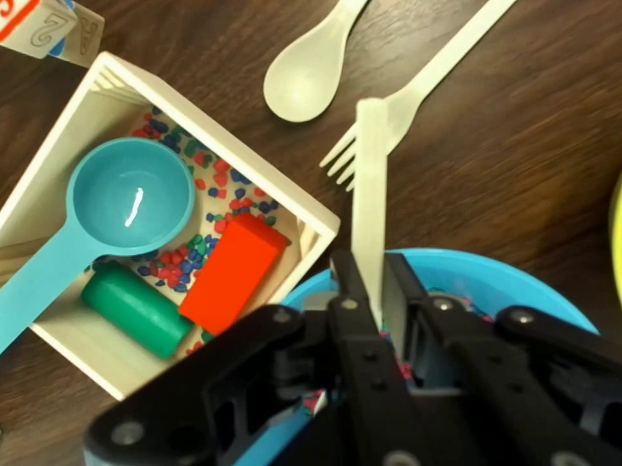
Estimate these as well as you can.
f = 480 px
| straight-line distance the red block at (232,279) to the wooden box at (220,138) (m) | 0.07 |
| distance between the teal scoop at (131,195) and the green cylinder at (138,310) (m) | 0.06 |
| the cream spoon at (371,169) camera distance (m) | 0.17 |
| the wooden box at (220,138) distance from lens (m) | 0.22 |
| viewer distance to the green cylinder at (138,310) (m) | 0.25 |
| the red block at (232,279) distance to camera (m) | 0.24 |
